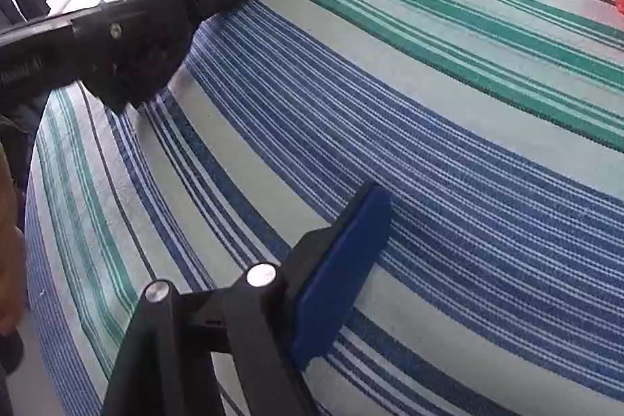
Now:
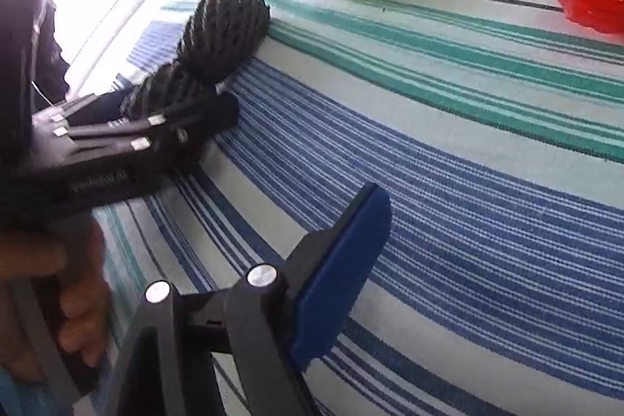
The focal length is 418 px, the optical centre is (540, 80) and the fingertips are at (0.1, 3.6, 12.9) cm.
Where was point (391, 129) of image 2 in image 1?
[415, 102]
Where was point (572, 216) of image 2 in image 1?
[615, 221]
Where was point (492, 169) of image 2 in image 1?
[530, 161]
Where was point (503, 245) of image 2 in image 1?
[542, 246]
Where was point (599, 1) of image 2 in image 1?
out of view
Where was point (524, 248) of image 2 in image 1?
[565, 251]
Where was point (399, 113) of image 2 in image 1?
[426, 85]
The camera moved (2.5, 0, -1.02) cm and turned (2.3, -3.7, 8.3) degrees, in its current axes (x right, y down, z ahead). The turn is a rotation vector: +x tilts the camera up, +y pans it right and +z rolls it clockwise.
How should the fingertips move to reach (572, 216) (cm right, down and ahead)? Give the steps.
Same point in image 1: (615, 221)
Lens distortion: small
Without the rotation = (615, 221) rotated by (-2.3, 3.7, -8.3) degrees = (666, 228)
Shift in x = 666 - 572 = 94 px
Pixels from centre = 666 - 540 = 126 px
Depth = (focal length * move right - pixels from centre * move ahead) / shift = (418 * 2.5 - 126 * (-1.02)) / 94 = (1045 - (-128.52)) / 94 = 1173.52 / 94 = 12.5 cm
Right of the camera: about 1.0 cm
Down from the camera: about 4.2 cm
From the fingertips = (right, down, depth) - fingertips = (1.0, 4.2, 12.5) - (0.1, 3.6, 12.9) = (0.9, 0.6, -0.4) cm
Between the fingers? yes
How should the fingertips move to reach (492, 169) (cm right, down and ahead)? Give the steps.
Same point in image 1: (530, 161)
Lens distortion: small
Without the rotation = (530, 161) rotated by (-2.3, 3.7, -8.3) degrees = (570, 177)
Shift in x = 570 - 492 = 78 px
Pixels from centre = 570 - 540 = 30 px
Depth = (focal length * move right - pixels from centre * move ahead) / shift = (418 * 2.5 - 30 * (-1.02)) / 78 = (1045 - (-30.6)) / 78 = 1075.6 / 78 = 13.8 cm
Right of the camera = (x - centre x) * depth / focal length = (492 - 540) * 13.8 / 418 = -1.6 cm
Down from the camera = (y - centre y) * depth / focal length = (169 - 80) * 13.8 / 418 = 2.9 cm
From the fingertips = (right, down, depth) - fingertips = (-1.6, 2.9, 13.8) - (0.1, 3.6, 12.9) = (-1.7, -0.7, 0.9) cm
Between the fingers? maybe
